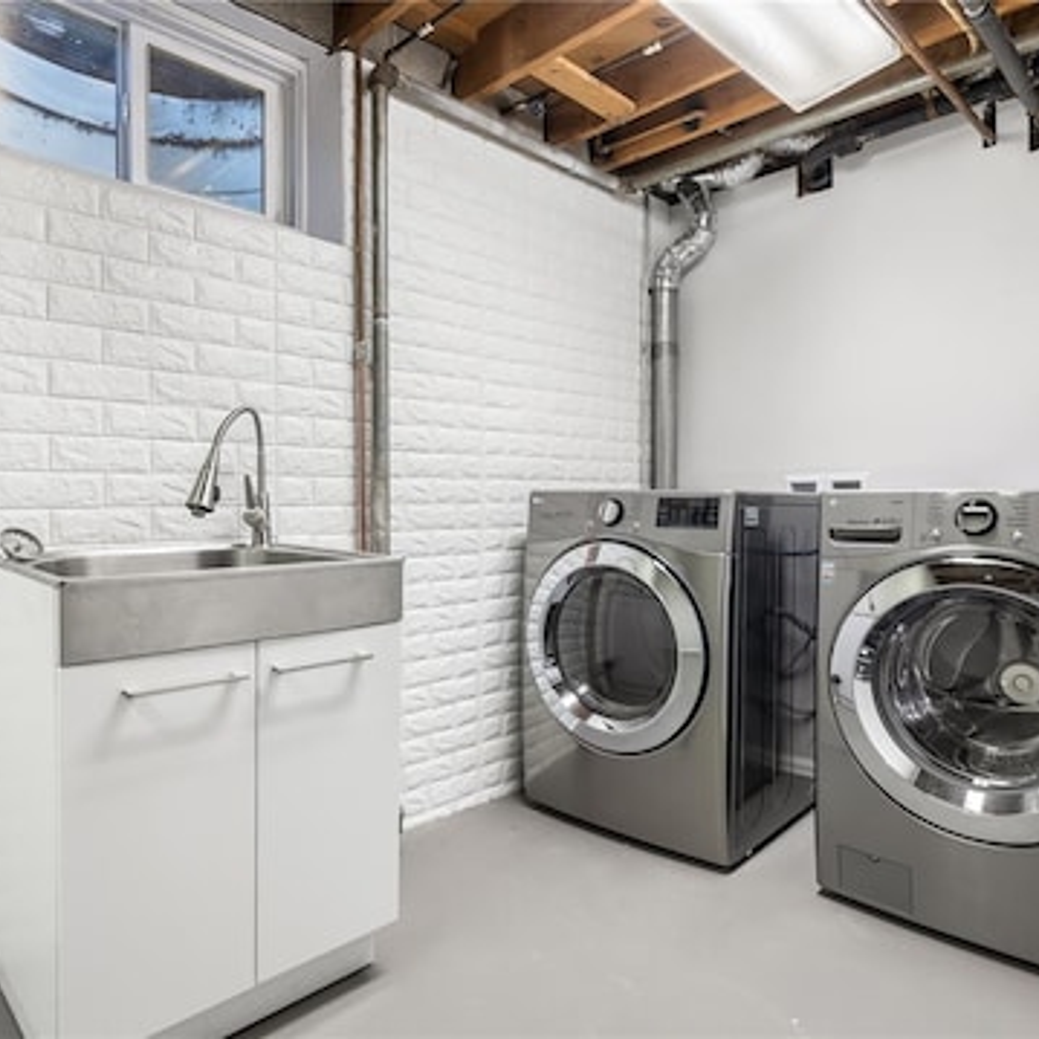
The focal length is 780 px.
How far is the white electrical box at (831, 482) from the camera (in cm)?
309.5
